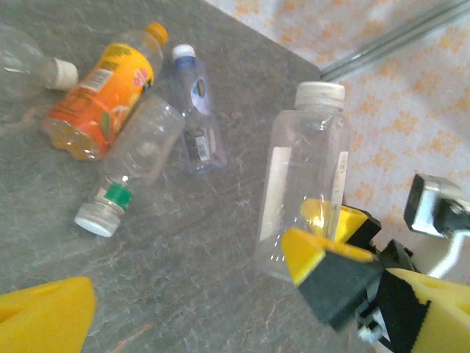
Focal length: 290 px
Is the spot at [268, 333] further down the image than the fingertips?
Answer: Yes.
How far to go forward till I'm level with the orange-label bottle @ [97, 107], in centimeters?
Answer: Approximately 21.0 cm.
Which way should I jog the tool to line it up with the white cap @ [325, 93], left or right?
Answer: Right.
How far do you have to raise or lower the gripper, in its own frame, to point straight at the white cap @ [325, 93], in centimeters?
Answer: 3.2 cm up.
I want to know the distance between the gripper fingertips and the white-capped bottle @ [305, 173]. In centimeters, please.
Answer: Approximately 14.6 cm.
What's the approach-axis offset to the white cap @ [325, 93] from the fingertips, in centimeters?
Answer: Approximately 16.5 cm.
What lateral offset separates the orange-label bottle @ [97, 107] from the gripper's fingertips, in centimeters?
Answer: 13.5 cm to the left.
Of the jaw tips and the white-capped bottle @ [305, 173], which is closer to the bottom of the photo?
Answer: The jaw tips.
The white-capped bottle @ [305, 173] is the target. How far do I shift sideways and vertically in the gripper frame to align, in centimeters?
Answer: 5.4 cm to the right / 2.2 cm down.
